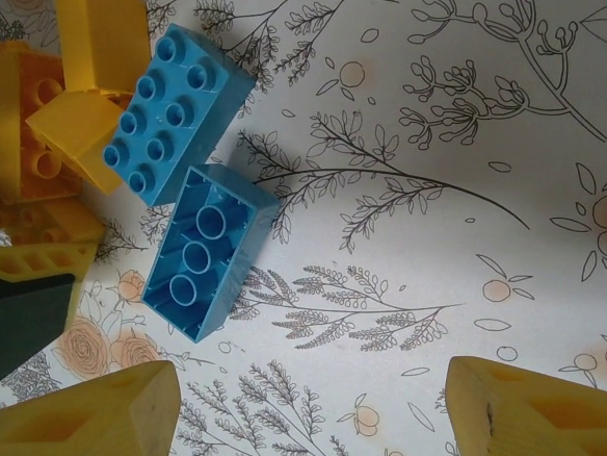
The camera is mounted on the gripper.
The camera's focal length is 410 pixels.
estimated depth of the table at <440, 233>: 14.1 centimeters.
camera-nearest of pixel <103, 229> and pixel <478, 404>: Pixel <478, 404>.
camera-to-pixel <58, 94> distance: 18.0 centimeters.
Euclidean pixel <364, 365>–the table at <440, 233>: 6.1 centimeters.
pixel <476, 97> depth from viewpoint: 12.8 centimeters.
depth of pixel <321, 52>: 14.5 centimeters.
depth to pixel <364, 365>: 16.2 centimeters.
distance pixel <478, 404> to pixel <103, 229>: 18.5 centimeters.
